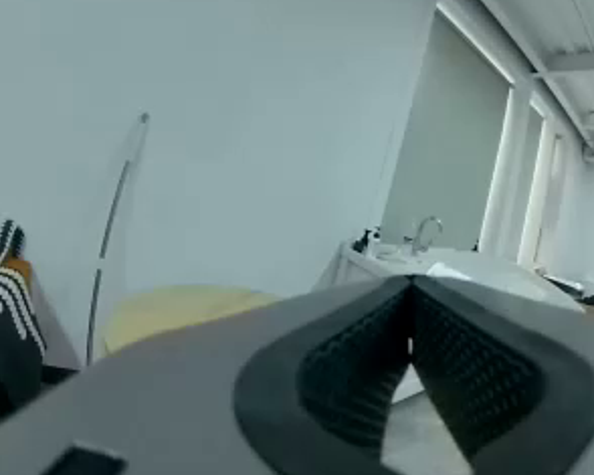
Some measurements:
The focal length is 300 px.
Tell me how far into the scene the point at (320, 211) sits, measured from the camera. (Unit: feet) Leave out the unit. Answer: 4.8
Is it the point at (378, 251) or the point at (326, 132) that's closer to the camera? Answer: point at (326, 132)
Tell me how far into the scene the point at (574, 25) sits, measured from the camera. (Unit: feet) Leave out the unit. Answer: 4.3
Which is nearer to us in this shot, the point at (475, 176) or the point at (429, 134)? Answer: point at (429, 134)
